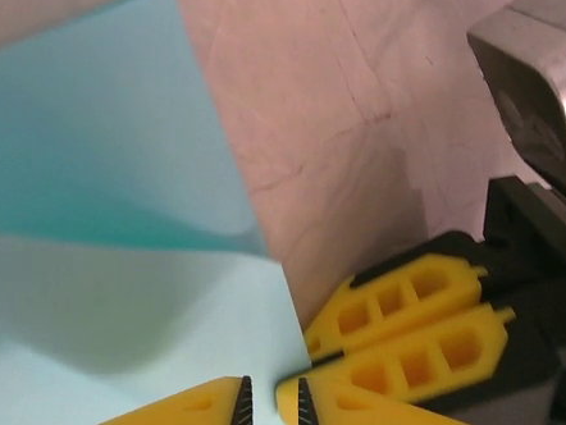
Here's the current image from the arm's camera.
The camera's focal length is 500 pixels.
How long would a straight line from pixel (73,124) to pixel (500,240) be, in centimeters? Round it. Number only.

12

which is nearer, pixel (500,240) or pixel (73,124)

pixel (73,124)

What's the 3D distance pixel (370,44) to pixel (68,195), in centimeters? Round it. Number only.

9

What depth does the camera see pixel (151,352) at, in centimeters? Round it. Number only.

12

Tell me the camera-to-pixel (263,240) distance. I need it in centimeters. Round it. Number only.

13

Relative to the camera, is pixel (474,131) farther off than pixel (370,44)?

yep

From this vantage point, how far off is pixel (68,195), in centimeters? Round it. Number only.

10

